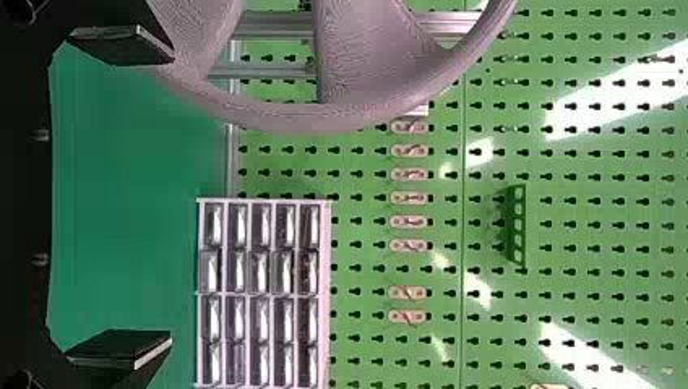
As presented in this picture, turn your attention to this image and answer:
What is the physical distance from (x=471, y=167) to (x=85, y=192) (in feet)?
2.160

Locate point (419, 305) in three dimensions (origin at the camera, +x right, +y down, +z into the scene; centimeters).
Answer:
(15.5, 22.6, 73.4)

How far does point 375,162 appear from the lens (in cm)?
74.7

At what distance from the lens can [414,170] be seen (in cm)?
74.3

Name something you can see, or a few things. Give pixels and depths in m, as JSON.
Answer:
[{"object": "metal stand", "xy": [271, 26], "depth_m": 0.332}]

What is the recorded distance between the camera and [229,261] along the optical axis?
23.61 inches

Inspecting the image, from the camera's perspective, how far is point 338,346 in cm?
74.0

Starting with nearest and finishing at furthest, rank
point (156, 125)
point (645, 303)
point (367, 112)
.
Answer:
point (367, 112) < point (156, 125) < point (645, 303)

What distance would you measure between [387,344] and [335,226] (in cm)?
27.2

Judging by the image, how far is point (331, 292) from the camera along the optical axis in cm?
75.1

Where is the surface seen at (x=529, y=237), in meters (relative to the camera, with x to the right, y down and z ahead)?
(0.351, 0.076, 0.666)

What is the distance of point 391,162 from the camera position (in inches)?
29.35

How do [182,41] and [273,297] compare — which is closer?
[182,41]

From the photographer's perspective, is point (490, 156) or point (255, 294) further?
point (490, 156)

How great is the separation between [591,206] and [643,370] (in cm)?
35.1

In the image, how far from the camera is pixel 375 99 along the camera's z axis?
0.657 feet

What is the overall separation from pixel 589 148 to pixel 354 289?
579mm

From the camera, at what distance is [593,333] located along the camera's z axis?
2.365 ft
